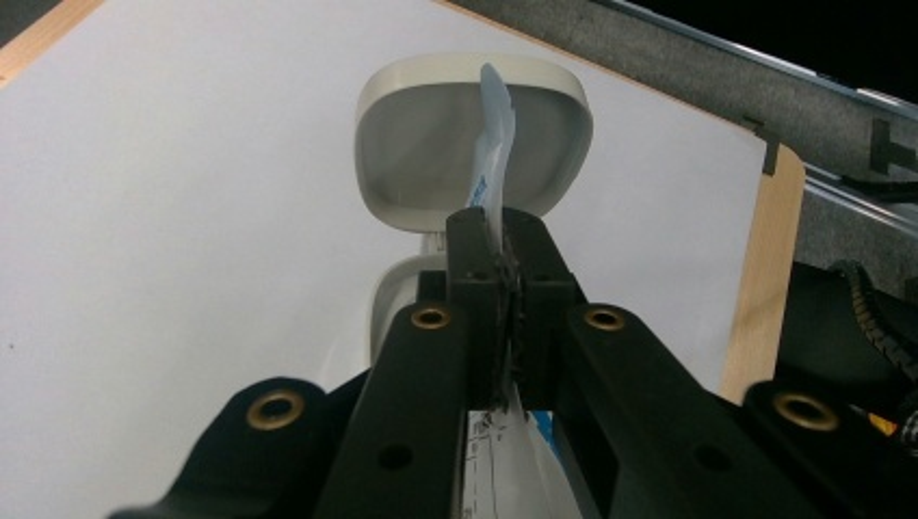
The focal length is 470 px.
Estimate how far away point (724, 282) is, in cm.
31.3
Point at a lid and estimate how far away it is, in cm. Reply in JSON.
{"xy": [418, 107], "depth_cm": 13.4}
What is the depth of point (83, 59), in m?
0.328
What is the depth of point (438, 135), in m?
0.148
